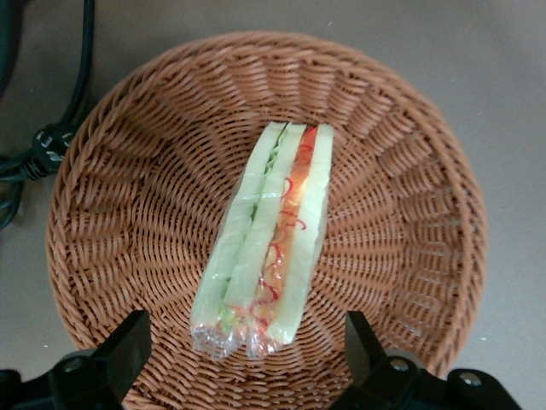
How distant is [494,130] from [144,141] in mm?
264

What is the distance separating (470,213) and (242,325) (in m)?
0.16

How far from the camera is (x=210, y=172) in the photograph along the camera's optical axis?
0.826ft

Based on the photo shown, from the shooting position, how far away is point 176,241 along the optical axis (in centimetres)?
26.2

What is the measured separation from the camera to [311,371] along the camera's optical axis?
0.27 m

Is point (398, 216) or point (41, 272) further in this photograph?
point (41, 272)

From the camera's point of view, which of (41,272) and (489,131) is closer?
(489,131)

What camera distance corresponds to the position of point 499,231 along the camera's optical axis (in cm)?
26.5

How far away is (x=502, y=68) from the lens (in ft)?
0.81

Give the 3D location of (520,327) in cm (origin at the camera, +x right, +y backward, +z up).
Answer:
(20.6, -27.6, -9.9)

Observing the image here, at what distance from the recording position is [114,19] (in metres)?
0.25

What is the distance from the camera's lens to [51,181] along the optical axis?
0.27m

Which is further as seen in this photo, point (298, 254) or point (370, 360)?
point (298, 254)

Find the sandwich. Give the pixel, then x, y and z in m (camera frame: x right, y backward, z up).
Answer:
[266, 243], at (-0.004, -0.165, -0.017)

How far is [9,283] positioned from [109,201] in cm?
13.7

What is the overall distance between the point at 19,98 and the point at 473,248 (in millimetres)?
356

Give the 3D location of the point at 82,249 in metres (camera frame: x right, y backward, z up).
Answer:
(-0.137, -0.234, -0.029)

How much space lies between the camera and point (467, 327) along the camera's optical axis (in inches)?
8.55
